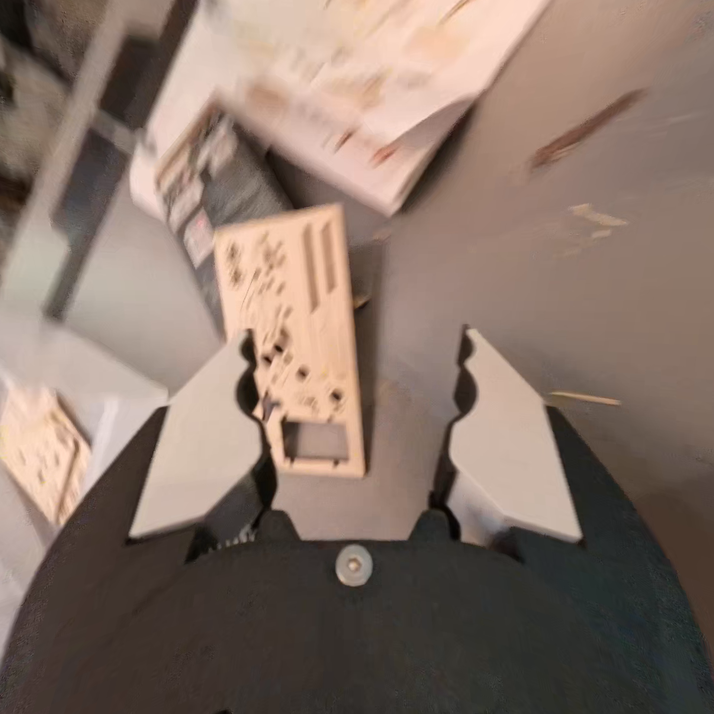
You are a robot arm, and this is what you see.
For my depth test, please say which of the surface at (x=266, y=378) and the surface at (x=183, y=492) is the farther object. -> the surface at (x=266, y=378)
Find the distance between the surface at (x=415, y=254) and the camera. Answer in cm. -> 19.1 centimeters
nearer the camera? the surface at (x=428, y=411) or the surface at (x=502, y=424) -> the surface at (x=502, y=424)
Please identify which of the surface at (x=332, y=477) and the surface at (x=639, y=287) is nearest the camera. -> the surface at (x=639, y=287)
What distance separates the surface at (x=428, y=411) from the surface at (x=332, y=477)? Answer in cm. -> 7.9 centimeters
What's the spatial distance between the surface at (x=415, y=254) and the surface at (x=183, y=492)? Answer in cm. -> 17.4 centimeters
